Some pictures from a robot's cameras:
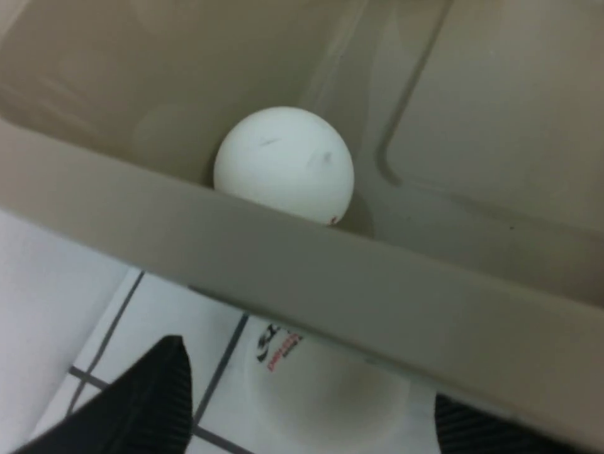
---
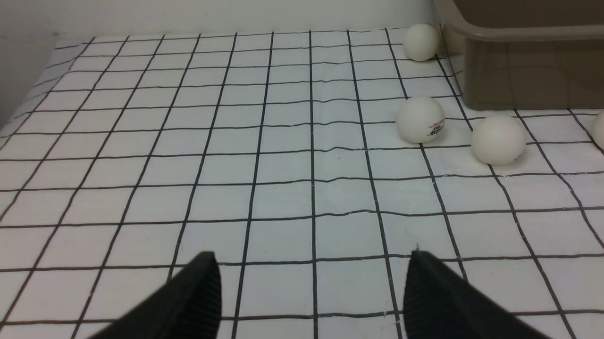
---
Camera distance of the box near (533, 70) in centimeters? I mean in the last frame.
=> 35.8 cm
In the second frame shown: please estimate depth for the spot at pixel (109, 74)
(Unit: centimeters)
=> 48.5 cm
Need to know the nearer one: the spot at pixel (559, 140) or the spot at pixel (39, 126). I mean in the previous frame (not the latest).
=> the spot at pixel (39, 126)
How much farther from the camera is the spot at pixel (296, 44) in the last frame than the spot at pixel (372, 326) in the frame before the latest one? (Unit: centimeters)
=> 45.7 cm
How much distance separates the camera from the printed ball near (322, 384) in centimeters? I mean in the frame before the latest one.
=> 15.3 cm
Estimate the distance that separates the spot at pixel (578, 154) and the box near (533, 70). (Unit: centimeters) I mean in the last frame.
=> 7.8 cm
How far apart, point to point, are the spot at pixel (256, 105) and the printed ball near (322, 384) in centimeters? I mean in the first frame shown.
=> 8.7 cm
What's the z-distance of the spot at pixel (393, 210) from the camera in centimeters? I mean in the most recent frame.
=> 31.2 cm
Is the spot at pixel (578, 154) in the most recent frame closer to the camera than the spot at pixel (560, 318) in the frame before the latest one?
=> no
